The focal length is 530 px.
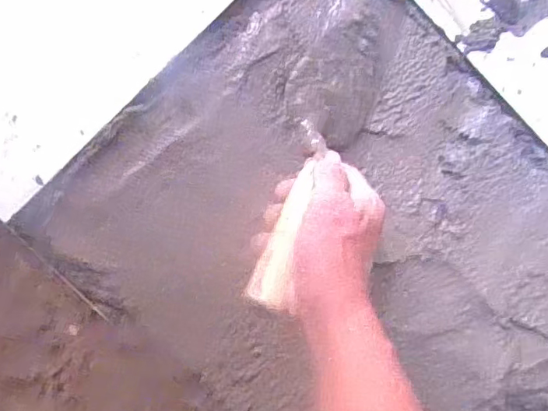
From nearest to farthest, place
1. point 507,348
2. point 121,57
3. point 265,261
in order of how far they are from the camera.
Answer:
point 265,261 → point 121,57 → point 507,348

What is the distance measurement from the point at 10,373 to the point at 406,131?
0.438 metres

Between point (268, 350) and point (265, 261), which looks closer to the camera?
point (265, 261)

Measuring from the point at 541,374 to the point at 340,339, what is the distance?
0.331 meters

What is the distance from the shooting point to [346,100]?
475mm

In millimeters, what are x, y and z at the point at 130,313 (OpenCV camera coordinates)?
(-133, 100, 493)

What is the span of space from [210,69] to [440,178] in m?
0.238

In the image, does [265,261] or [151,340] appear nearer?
[265,261]

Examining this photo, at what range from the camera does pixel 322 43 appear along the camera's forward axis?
17.90 inches

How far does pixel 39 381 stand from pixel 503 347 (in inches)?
17.60

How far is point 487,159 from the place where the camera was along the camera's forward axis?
0.508 metres

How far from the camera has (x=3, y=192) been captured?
0.464 m

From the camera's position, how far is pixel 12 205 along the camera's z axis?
1.533 feet

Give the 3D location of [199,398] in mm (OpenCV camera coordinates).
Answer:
(-70, 183, 506)

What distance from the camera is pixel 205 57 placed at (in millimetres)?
479

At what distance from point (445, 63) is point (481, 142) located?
0.270 ft

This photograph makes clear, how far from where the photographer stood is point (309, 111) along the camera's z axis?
1.482ft

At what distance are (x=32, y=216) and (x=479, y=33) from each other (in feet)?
1.434

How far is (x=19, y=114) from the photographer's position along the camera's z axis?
1.519ft

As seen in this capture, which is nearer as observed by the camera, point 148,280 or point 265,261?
point 265,261

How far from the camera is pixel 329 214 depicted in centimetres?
35.1

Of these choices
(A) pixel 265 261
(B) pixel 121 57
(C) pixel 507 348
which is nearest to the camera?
(A) pixel 265 261

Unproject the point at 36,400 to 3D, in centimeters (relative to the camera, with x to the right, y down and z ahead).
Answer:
(-22.6, 18.6, 51.0)
